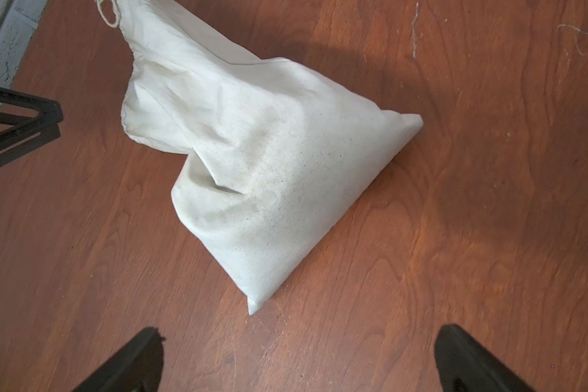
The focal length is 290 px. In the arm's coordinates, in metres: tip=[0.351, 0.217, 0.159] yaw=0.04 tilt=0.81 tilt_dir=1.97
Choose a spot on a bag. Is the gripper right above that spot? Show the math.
Bag: pixel (287, 143)
Spot straight below the gripper: (365, 301)
Error right in the picture ≈ -0.029 m
Error up in the picture ≈ 0.090 m
Picture right, in the arm's axes = (cos(yaw), sin(yaw)) = (cos(0.04), sin(0.04)) = (0.999, 0.040)
Picture up, in the arm's axes = (-sin(yaw), cos(yaw)) = (-0.040, 0.999)
Move = error right × picture right + error up × picture up = -0.029 × (0.999, 0.040) + 0.090 × (-0.040, 0.999) = (-0.033, 0.089) m
Target = tip + move = (0.351, 0.217) + (-0.033, 0.089) = (0.318, 0.306) m
Distance to move = √((-0.033)² + 0.089²) = 0.095 m
Lined up (within 0.02 m)? 0.095 ≥ 0.02, so no
